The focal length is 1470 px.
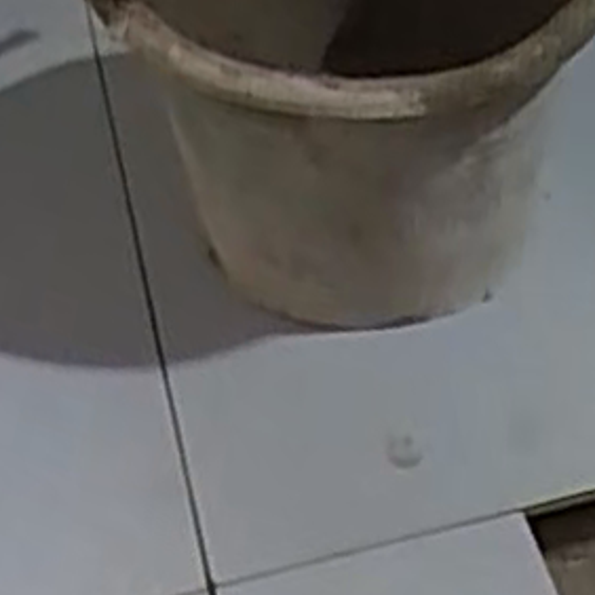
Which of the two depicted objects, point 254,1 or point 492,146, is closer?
point 492,146

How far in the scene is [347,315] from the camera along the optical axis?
823 mm

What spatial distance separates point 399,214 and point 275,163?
7.1cm

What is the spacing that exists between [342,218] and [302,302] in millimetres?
87

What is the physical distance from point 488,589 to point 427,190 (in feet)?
0.64

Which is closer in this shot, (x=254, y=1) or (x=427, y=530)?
(x=427, y=530)

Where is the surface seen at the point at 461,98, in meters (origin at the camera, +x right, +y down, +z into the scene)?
(0.076, -0.092, 0.674)

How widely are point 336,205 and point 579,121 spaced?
24.8cm

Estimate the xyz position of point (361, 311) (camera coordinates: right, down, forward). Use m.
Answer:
(0.036, 0.008, 0.818)

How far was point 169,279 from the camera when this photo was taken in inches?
45.50

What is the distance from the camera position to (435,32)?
0.95 metres

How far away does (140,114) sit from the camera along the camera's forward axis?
105.3cm

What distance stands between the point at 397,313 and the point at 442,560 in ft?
0.53

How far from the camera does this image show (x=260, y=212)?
762 mm

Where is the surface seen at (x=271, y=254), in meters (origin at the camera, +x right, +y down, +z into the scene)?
(-0.014, -0.024, 0.796)

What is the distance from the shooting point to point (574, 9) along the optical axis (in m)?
0.68

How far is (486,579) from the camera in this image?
69.4 centimetres

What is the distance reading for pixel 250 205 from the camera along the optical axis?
2.506 ft

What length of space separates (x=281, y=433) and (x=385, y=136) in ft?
0.58

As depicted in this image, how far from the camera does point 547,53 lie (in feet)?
2.23
